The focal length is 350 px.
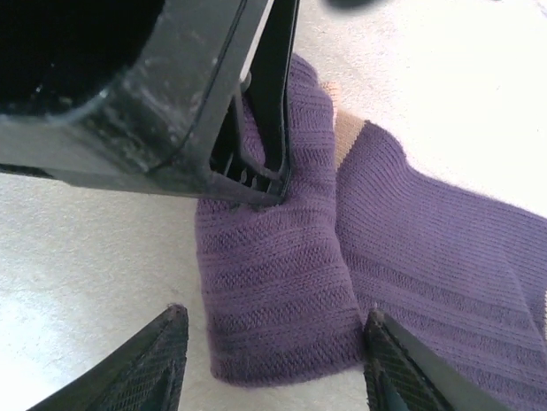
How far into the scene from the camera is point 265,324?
0.090m

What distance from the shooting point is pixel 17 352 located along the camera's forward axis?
0.349 ft

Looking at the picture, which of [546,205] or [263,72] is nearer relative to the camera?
[263,72]

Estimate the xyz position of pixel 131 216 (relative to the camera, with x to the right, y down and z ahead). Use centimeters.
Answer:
(-5.0, 0.4, 12.2)

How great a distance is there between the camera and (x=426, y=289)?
0.453 ft

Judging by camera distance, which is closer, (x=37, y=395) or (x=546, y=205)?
(x=37, y=395)

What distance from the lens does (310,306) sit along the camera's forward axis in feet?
0.304

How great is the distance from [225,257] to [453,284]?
0.101 meters

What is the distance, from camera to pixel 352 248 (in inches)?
5.14

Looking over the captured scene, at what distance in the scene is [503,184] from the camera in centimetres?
16.9

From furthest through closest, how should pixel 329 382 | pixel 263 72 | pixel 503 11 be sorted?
pixel 503 11 > pixel 329 382 > pixel 263 72

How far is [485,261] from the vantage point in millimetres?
148

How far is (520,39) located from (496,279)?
0.136m

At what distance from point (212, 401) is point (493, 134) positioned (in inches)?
6.90

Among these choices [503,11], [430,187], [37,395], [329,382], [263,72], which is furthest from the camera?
[503,11]

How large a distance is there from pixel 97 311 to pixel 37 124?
10.3cm

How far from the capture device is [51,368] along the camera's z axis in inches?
4.25

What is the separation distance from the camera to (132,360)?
6.4 centimetres

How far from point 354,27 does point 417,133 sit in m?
0.058

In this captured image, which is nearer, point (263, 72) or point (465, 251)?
point (263, 72)

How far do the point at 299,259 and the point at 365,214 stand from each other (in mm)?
49

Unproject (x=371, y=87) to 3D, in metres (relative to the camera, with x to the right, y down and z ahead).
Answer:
(0.045, -0.054, 0.159)

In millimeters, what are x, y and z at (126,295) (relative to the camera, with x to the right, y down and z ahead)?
(-50, 30, 117)
